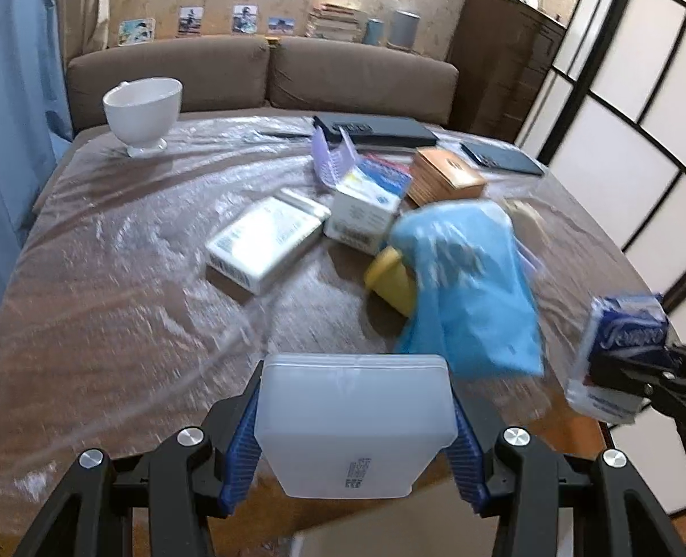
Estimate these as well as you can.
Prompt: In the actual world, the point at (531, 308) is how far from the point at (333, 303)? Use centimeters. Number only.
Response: 12.2

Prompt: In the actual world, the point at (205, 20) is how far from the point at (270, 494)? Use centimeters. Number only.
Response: 177.1

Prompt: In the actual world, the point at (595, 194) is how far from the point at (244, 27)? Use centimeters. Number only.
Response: 160.8

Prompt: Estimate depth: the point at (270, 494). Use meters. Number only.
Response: 0.142

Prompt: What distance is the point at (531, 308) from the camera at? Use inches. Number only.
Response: 6.6

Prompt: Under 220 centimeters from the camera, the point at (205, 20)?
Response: yes

